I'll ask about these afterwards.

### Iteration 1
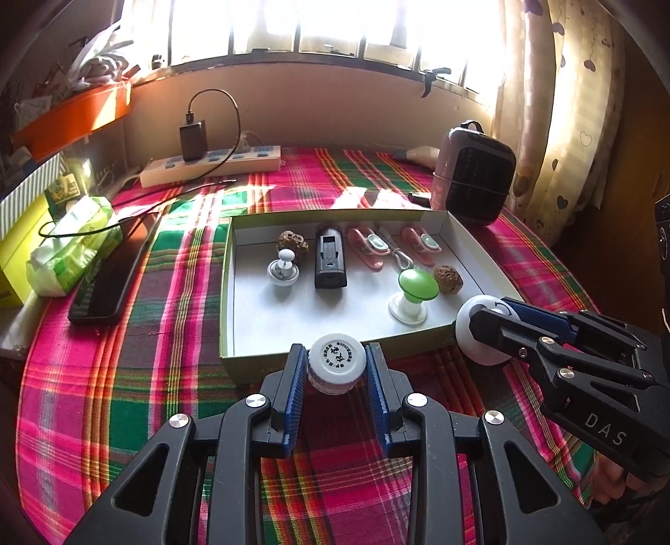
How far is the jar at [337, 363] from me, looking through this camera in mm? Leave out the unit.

110

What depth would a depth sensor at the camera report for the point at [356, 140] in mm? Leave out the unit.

529

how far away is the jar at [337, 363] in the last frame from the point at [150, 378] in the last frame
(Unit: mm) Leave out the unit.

139

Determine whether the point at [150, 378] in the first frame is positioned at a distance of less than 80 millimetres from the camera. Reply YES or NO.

NO


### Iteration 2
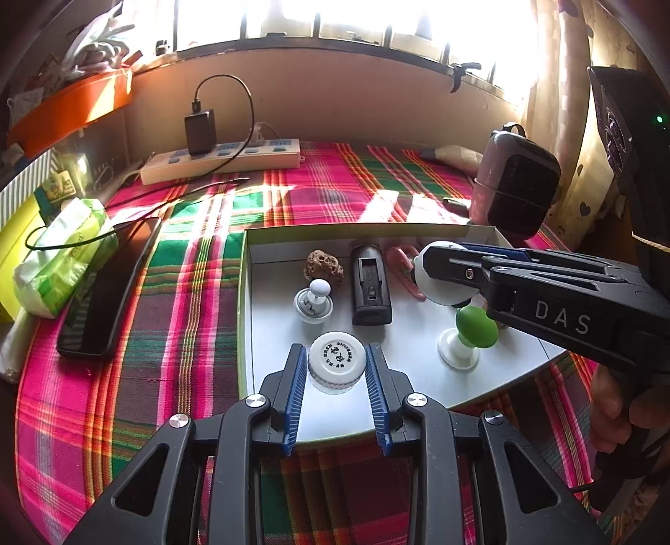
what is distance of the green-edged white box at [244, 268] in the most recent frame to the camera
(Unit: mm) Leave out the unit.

162

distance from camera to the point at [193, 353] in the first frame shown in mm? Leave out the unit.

161

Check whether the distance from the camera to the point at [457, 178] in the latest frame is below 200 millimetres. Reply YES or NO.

NO

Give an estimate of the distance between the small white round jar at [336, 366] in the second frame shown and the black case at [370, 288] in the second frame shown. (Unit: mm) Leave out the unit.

74

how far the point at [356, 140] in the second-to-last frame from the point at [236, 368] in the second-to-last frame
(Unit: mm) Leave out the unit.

559

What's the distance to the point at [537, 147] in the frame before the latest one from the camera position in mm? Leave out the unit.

346

